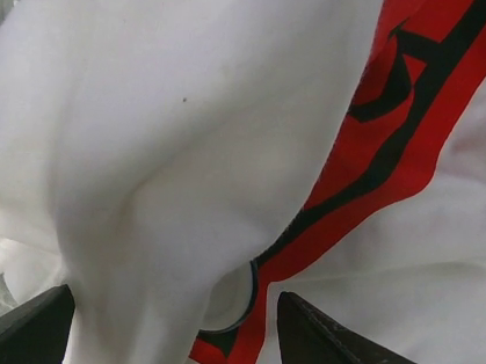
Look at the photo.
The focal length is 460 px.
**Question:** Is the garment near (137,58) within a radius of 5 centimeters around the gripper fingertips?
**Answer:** Nope

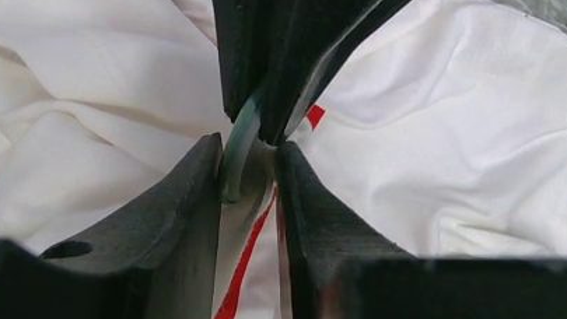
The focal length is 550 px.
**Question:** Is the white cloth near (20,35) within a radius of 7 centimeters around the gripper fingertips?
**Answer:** Nope

